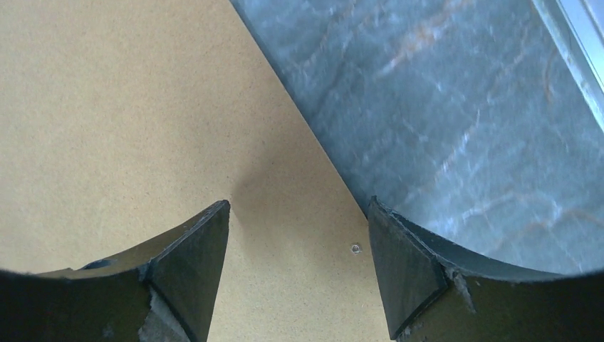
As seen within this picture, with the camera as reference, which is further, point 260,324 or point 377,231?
point 260,324

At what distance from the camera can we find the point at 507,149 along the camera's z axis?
139 mm

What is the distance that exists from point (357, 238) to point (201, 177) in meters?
0.087

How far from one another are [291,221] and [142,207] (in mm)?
85

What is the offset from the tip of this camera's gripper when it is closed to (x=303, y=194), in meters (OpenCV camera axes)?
(0.003, -0.005, 0.006)

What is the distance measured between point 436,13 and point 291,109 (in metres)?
0.079

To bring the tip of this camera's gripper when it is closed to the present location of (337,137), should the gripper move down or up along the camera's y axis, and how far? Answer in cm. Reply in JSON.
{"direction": "up", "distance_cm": 3.4}

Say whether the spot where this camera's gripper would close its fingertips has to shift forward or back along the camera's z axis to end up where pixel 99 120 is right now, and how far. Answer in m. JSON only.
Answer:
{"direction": "forward", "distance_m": 0.020}

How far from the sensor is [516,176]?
140 mm

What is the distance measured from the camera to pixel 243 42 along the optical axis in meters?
0.151

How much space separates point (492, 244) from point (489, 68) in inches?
3.21

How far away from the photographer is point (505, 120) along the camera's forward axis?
0.138 metres

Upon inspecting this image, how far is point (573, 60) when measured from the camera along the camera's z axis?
13.1cm

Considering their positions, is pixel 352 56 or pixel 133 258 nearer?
pixel 133 258

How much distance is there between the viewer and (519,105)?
5.37 inches

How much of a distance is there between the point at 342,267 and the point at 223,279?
6.6cm

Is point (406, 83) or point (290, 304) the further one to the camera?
point (290, 304)

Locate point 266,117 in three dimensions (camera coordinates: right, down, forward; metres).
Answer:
(-0.017, -0.027, 0.154)

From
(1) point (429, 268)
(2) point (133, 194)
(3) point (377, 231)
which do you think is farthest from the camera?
(2) point (133, 194)

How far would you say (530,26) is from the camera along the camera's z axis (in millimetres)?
133

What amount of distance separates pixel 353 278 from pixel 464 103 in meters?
0.100

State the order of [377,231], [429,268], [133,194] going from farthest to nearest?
[133,194] → [377,231] → [429,268]

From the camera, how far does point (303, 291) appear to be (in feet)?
0.534

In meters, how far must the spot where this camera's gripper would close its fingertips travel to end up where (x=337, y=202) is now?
0.020

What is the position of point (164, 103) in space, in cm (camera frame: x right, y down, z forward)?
(-7.2, -3.6, 16.2)

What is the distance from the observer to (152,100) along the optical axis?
16.3 cm

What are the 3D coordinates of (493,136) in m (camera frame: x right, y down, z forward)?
(0.088, -0.016, 0.140)
